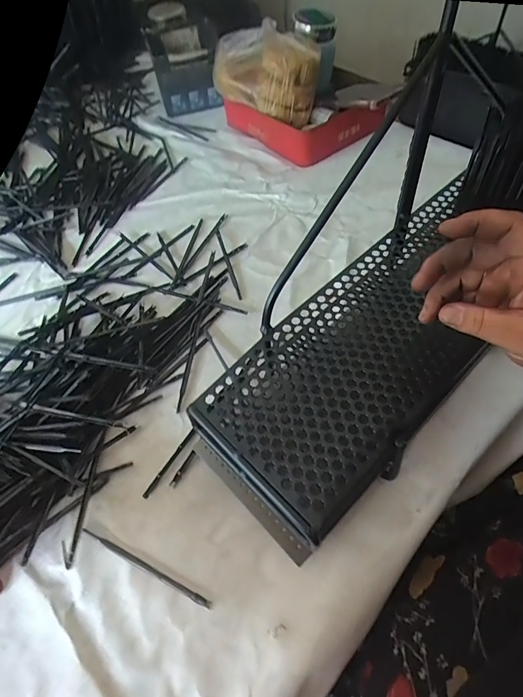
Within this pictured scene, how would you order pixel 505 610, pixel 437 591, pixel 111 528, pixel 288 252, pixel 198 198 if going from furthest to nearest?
pixel 198 198, pixel 288 252, pixel 111 528, pixel 437 591, pixel 505 610

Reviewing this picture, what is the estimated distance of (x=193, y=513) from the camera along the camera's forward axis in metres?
0.368

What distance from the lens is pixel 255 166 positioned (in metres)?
0.658

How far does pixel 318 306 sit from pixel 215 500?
20.2cm

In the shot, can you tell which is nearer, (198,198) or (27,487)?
(27,487)

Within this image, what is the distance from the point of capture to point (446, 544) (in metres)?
0.348

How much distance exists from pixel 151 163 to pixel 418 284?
0.561 meters

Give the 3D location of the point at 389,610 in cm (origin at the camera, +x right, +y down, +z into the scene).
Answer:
(10.9, 22.3, 34.4)

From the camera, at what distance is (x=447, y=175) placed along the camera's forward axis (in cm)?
60.6

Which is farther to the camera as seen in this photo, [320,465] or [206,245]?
[206,245]

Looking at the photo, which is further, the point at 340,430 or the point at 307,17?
the point at 307,17

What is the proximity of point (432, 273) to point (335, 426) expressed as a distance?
0.135 metres

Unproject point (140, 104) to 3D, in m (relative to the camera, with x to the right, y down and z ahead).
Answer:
(-0.241, -0.486, 0.803)

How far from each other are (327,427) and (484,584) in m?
0.157

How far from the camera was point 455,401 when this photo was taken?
0.384 metres

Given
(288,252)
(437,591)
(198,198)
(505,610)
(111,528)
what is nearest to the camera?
(505,610)

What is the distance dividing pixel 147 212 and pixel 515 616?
61.4cm

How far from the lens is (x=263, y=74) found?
25.01 inches

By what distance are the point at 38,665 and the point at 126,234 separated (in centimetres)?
49.7

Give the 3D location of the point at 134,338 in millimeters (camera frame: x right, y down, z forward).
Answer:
(-146, -12, 464)

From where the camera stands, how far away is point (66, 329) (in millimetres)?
487

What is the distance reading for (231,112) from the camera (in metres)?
0.718

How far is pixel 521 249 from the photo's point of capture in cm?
25.9
